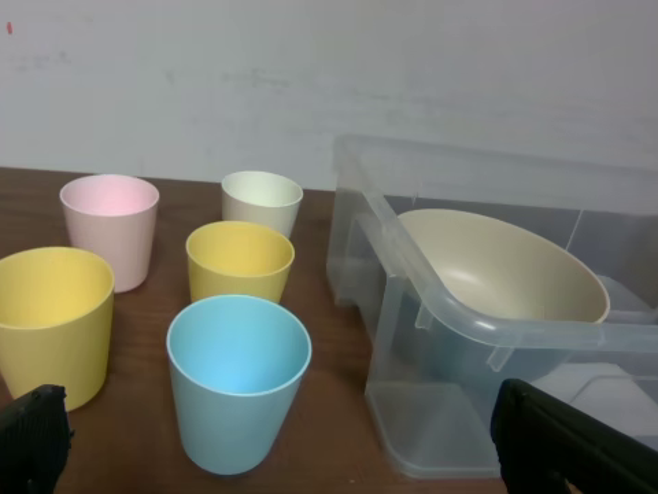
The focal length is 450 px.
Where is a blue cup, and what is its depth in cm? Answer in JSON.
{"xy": [239, 342], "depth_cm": 27.6}
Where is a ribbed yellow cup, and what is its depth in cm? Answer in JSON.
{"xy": [41, 294], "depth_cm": 29.2}
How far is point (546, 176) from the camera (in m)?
0.44
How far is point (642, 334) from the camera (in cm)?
19.6
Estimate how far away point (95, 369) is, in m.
0.28
